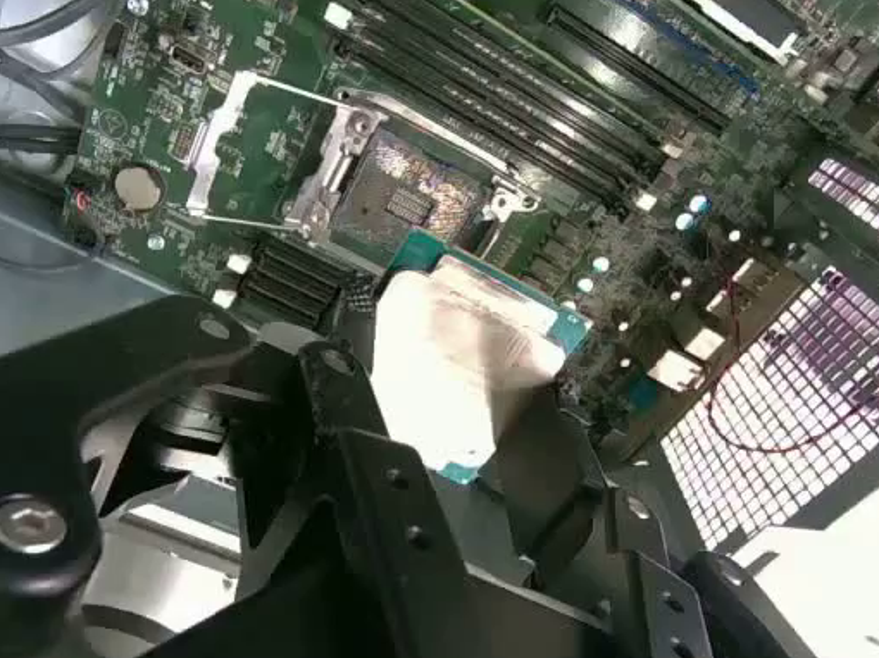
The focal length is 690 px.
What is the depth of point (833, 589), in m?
0.478
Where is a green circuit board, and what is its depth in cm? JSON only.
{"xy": [686, 116], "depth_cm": 28.6}
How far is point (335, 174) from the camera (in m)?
0.300
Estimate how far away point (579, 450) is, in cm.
13.1
